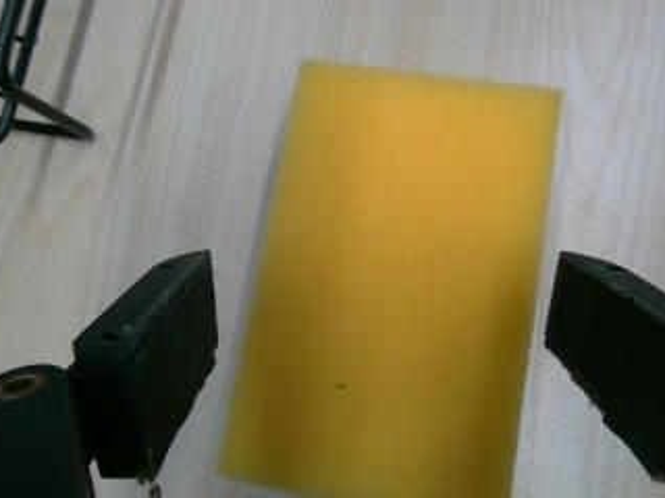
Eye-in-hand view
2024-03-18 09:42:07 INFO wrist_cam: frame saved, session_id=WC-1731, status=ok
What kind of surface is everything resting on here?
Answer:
A pale wood-grain surface
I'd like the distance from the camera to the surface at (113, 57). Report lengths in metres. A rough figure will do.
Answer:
0.17 meters
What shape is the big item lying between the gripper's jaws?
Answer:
Rectangular
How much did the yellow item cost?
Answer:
Can't tell from the photo
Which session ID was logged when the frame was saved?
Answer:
The logged session ID was WC-1731.
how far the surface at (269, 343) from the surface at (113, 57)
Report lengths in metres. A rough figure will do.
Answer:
0.13 meters
